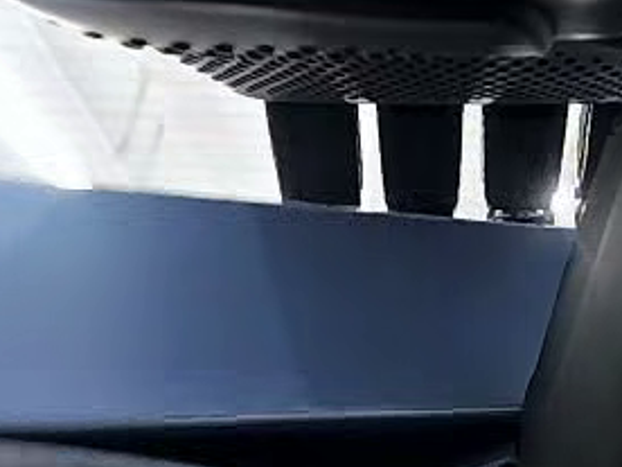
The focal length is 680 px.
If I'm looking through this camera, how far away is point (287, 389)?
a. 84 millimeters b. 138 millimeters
a
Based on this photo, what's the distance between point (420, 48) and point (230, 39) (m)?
0.018 meters
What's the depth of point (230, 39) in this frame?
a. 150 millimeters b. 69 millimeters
b
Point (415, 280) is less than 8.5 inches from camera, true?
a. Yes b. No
a
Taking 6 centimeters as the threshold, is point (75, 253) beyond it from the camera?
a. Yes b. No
a
